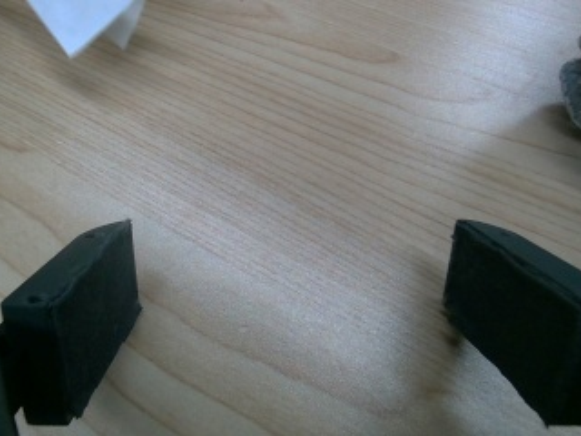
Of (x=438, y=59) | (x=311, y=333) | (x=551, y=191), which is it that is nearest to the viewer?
(x=311, y=333)

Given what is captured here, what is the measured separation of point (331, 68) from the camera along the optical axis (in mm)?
139

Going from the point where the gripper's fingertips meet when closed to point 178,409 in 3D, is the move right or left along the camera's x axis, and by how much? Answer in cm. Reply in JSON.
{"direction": "left", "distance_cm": 2.5}

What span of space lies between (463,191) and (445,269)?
1.02 inches

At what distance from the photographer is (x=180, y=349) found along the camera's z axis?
93mm

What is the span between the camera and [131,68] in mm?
133

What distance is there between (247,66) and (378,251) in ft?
0.257

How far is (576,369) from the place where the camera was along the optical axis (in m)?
0.065

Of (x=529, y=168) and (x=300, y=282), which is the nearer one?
(x=300, y=282)

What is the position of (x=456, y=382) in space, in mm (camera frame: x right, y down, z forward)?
(39, 38, 95)

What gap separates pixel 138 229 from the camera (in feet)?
0.350

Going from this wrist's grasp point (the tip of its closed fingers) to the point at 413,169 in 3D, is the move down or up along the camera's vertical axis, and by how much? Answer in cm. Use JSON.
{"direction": "up", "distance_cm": 2.3}

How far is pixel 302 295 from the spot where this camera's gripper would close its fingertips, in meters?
0.016

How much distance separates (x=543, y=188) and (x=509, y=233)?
4.8 cm

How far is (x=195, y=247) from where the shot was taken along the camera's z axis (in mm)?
105

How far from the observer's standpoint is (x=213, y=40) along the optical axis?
142 mm

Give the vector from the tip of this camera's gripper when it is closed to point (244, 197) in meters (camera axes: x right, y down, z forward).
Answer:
(-0.013, -0.015, 0.001)

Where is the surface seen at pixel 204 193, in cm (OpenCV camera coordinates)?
(-2.5, -0.7, 11.3)

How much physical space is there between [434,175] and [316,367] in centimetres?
6.6

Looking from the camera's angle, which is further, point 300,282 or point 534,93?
point 534,93

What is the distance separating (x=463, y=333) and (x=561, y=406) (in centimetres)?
2.8

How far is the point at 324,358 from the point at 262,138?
0.067m

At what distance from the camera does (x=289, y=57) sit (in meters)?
0.140

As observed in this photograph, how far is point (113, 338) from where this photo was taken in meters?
0.075

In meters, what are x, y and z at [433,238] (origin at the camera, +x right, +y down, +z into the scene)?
(0.039, 0.006, 0.112)

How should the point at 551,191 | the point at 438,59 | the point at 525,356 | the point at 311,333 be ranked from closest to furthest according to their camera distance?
the point at 525,356, the point at 311,333, the point at 551,191, the point at 438,59
